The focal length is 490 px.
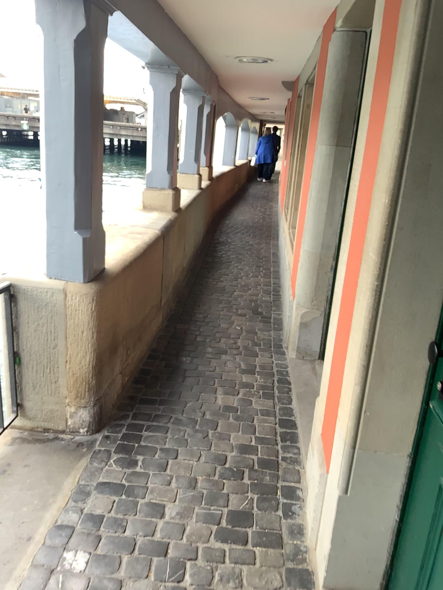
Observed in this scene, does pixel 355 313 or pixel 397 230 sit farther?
pixel 355 313

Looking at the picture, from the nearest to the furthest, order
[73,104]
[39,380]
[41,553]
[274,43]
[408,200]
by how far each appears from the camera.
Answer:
[408,200] < [41,553] < [73,104] < [39,380] < [274,43]

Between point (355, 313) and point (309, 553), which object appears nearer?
point (355, 313)

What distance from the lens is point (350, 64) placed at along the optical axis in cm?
263

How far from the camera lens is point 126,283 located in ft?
8.59

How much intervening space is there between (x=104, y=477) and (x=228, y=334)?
171 cm

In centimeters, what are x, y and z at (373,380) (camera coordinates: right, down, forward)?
(42, 25, 134)

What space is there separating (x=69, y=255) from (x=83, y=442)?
87 centimetres

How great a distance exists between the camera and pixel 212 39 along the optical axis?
411 cm

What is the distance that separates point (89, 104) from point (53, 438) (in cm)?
149

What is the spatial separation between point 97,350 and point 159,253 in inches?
47.0

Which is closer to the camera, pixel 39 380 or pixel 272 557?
pixel 272 557

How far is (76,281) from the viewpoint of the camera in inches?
82.8

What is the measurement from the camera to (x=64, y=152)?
1994mm

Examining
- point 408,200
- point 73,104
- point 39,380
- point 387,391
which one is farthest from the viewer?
point 39,380

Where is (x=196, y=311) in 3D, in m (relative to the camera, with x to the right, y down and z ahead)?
(-0.20, 0.19, 4.04)

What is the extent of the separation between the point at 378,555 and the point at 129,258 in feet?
5.83

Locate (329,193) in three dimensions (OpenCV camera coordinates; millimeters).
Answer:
(643, -559, 2906)

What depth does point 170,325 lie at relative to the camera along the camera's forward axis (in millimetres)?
3742

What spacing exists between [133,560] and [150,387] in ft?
3.92

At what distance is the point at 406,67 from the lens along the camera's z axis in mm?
1212

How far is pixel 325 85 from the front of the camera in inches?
111

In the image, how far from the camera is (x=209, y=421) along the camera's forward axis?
98.7 inches
